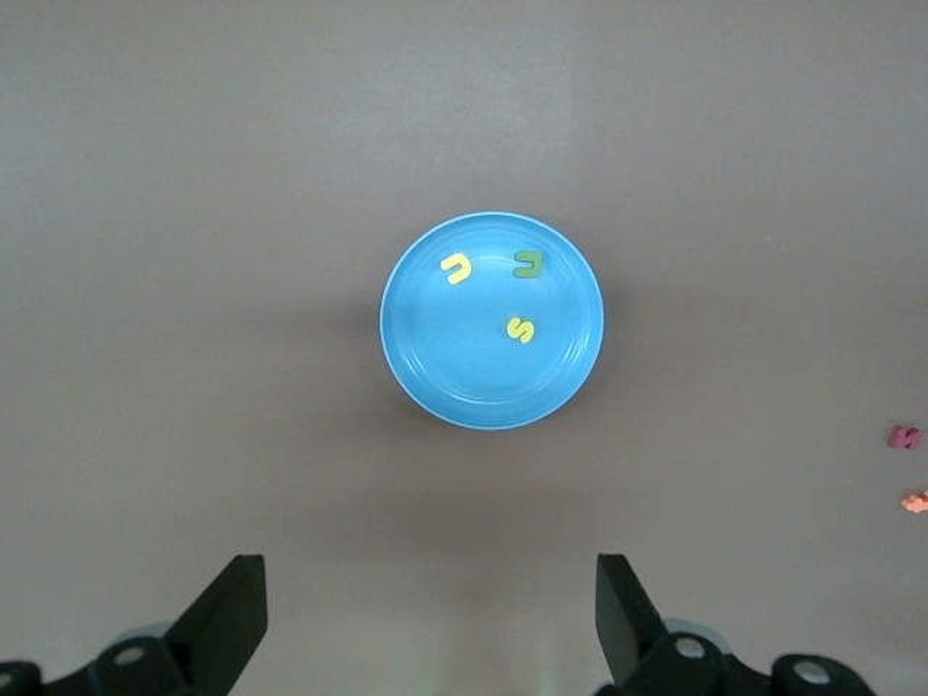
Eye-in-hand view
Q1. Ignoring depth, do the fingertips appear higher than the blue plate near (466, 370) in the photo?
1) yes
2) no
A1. 2

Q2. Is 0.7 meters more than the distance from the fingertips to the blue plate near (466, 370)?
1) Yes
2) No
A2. 1

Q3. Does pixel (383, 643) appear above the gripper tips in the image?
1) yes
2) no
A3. 2

